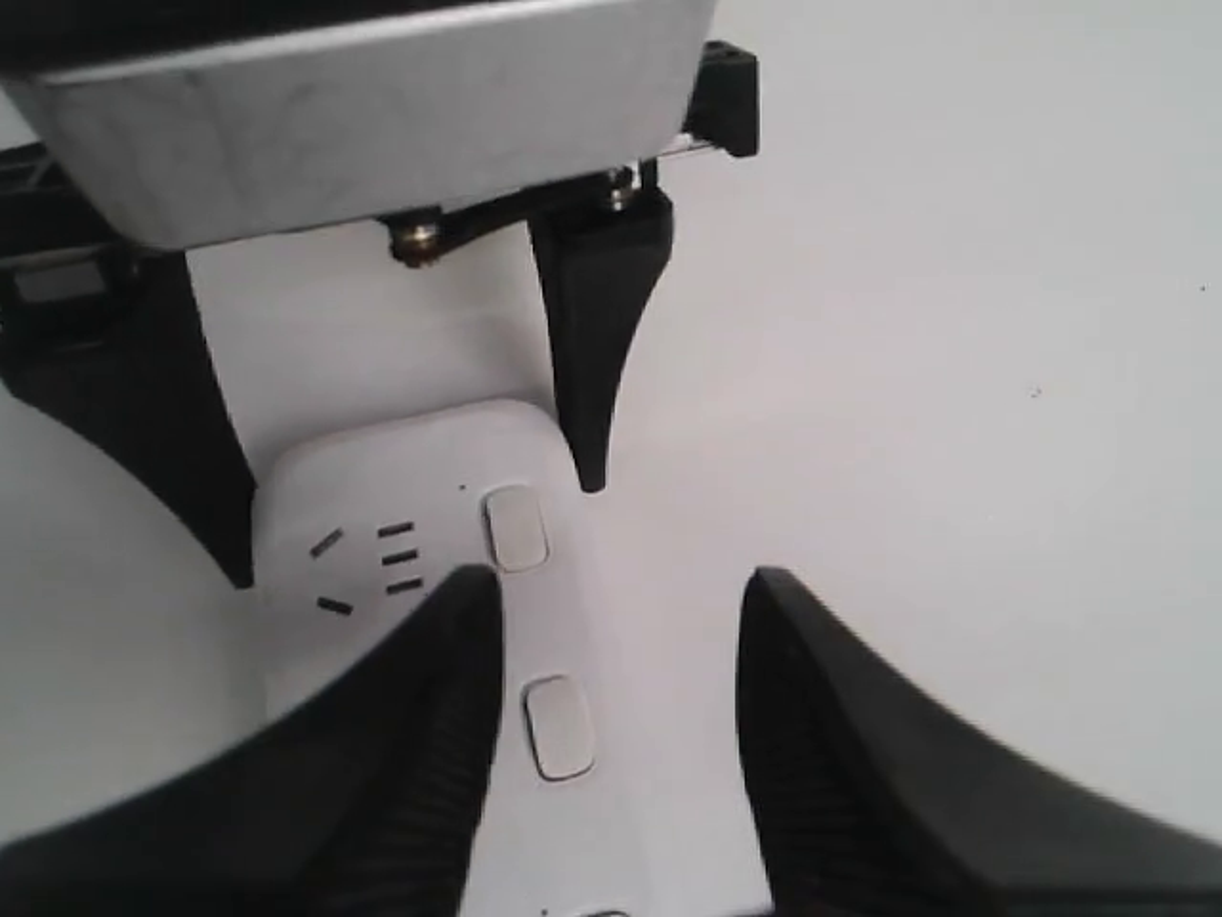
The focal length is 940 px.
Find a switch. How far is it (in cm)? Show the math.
Position in the image: (510, 507)
Endpoints: (506, 487), (525, 569)
Span in the image = √((525 − 506)² + (569 − 487)²) = 84 px
Real span ≈ 1.9 cm
Distance from the camera = focal length × real span ÷ span in the image = 940 × 1.9 ÷ 84 = 21.3 cm
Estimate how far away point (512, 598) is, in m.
0.198
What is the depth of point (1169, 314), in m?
0.263
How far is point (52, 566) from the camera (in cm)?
22.7
